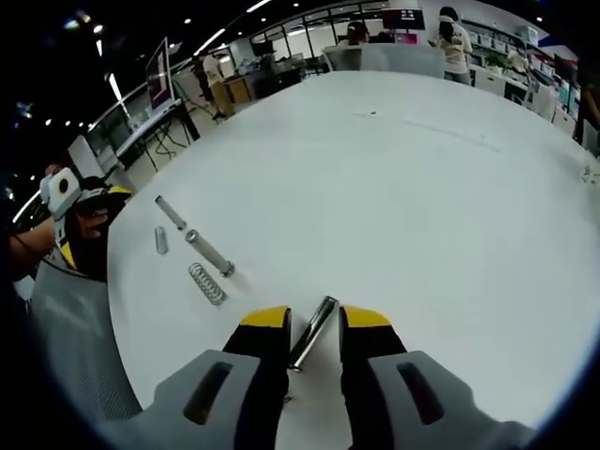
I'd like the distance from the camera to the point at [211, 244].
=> 0.206 meters.
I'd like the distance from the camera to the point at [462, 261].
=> 0.125 meters.
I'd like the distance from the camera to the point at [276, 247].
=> 0.182 meters.
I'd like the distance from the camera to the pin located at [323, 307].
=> 0.129 meters.
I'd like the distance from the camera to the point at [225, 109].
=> 3.275 meters.
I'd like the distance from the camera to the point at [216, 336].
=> 0.134 meters.
